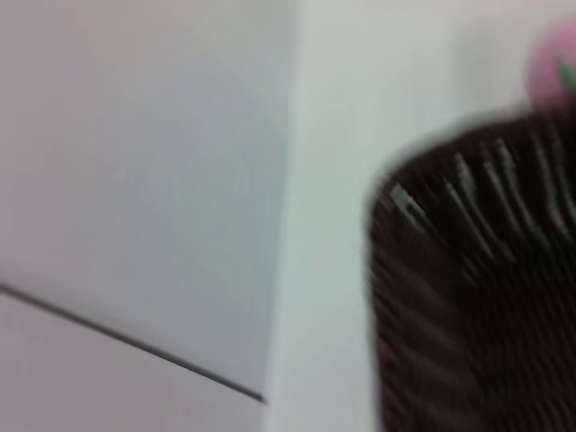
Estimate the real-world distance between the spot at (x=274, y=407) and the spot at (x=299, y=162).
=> I get 21.2 centimeters.
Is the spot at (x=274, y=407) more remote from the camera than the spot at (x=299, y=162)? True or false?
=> False
